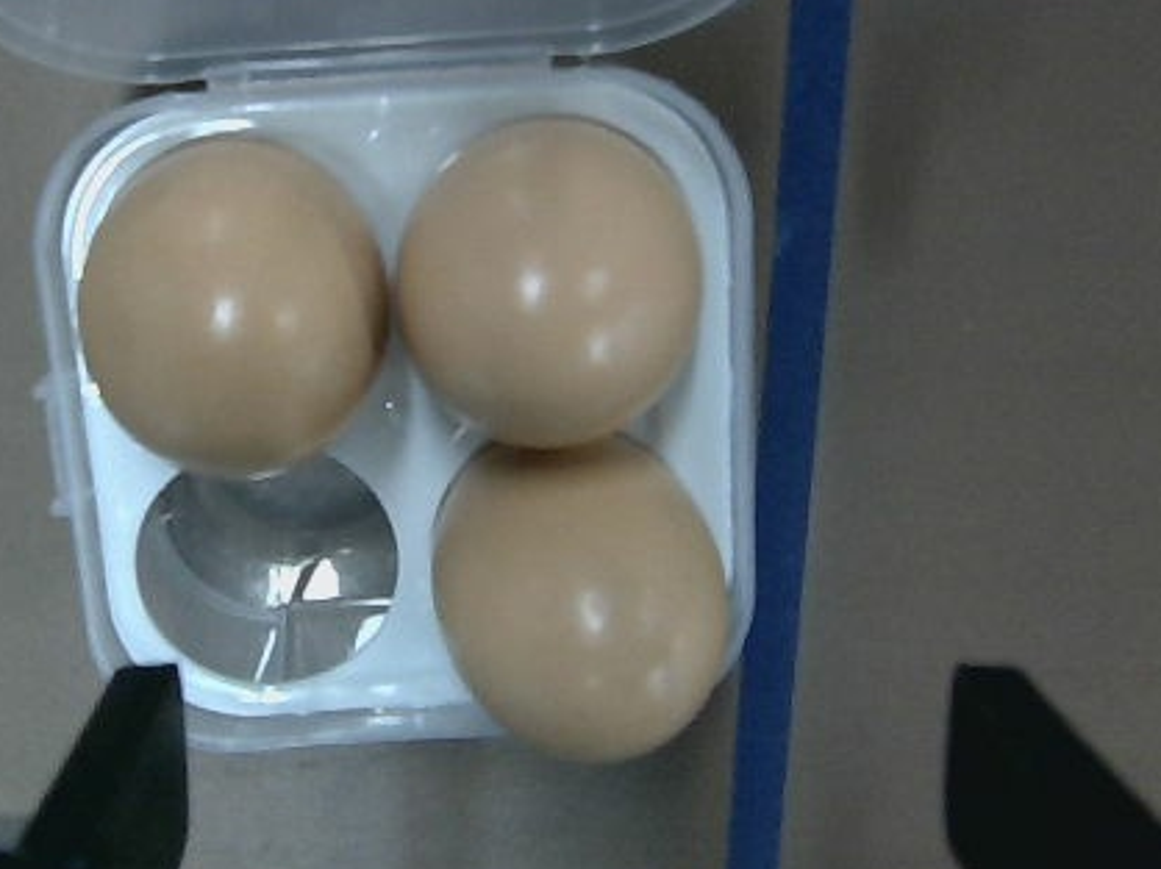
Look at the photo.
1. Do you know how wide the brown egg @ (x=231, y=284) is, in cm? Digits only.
4.1
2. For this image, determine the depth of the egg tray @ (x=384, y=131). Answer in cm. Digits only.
17.9
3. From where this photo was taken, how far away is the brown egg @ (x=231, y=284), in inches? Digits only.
6.3
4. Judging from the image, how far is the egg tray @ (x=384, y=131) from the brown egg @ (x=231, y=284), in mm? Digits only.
34
